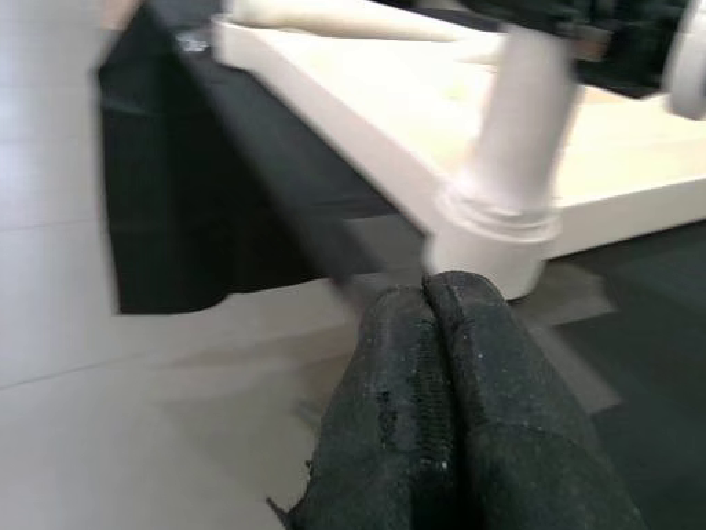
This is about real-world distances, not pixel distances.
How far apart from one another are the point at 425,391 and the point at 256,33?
0.41 m

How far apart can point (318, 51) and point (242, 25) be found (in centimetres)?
6.8

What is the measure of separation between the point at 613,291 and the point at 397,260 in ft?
0.32

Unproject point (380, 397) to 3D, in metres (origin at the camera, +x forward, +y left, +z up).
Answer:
(0.064, -0.003, -0.015)

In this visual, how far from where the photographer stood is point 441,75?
0.42 m

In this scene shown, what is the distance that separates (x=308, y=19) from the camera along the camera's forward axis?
0.43m

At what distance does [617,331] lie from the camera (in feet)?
0.71

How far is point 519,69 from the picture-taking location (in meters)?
0.18

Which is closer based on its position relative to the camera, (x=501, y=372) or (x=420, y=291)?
(x=501, y=372)

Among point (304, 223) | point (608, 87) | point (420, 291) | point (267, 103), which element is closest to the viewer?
point (420, 291)

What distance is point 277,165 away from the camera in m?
0.33

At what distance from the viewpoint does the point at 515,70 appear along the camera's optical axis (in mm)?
183

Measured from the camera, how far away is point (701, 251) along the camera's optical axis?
0.935ft

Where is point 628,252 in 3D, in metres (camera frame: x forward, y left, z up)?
(0.275, -0.143, 0.006)

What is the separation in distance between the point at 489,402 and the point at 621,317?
0.621 ft

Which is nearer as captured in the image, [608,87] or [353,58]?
[608,87]

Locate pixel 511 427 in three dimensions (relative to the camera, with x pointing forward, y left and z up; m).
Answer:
(0.060, -0.017, -0.018)

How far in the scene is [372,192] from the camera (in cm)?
31.1

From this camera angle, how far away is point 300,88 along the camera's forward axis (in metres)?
0.38

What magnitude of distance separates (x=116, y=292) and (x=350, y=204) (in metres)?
0.65

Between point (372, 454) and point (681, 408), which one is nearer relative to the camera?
point (372, 454)

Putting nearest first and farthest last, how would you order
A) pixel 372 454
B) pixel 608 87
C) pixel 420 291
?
pixel 372 454, pixel 420 291, pixel 608 87
